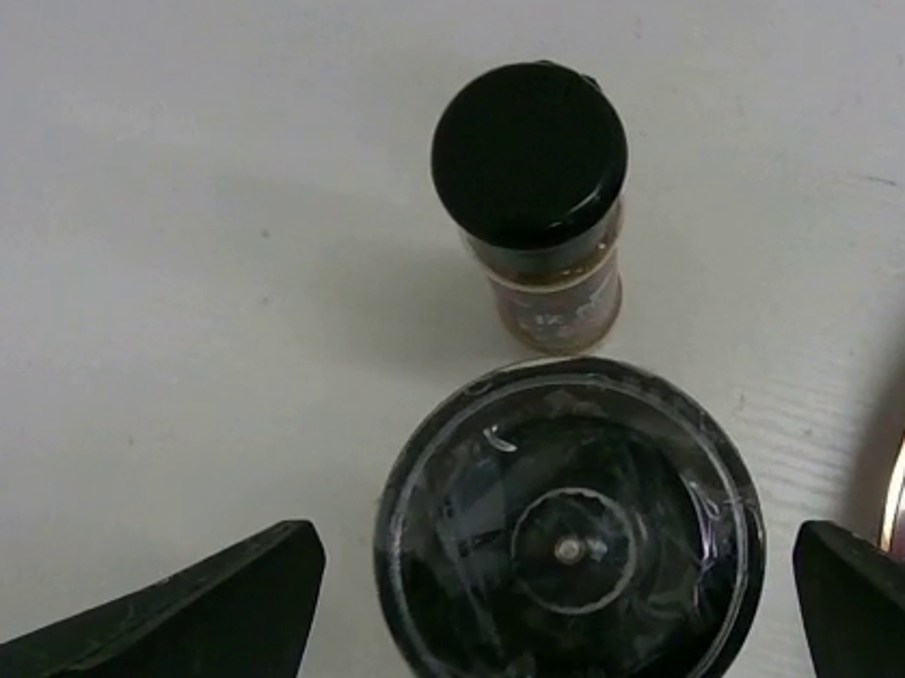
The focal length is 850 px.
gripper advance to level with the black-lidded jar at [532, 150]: 74 mm
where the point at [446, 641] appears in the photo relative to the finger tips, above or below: below
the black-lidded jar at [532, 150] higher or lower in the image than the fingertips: higher
